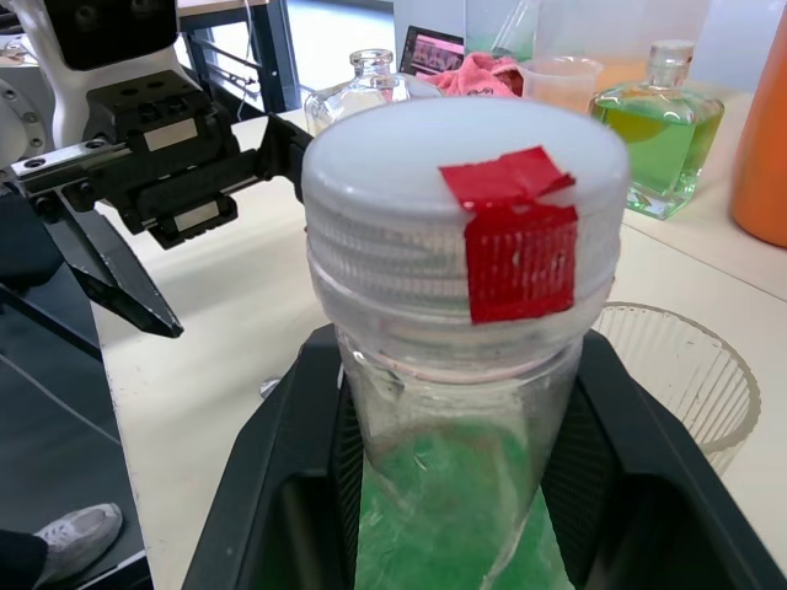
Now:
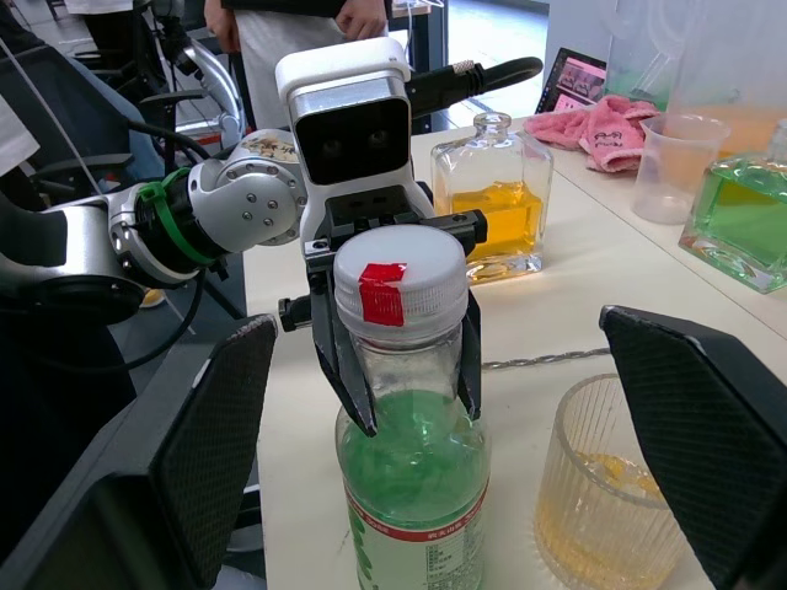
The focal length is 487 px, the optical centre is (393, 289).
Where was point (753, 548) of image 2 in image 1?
on the gripper
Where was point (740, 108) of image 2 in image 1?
[601, 49]
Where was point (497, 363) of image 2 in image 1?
hidden
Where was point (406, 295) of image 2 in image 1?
moved
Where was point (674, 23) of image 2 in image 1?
out of view
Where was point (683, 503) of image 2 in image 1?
on the gripper
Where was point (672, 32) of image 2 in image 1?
out of view
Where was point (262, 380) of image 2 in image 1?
on the gripper
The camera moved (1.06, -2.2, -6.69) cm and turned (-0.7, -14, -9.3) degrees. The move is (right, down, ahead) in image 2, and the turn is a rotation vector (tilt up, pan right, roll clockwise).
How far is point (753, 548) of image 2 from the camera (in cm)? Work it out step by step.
Same point in image 1: it moves with the camera, so can't triangulate
Depth ≈ 6.3 cm
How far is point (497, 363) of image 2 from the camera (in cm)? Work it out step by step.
Same point in image 1: hidden, so can't triangulate
Depth ≈ 35.9 cm
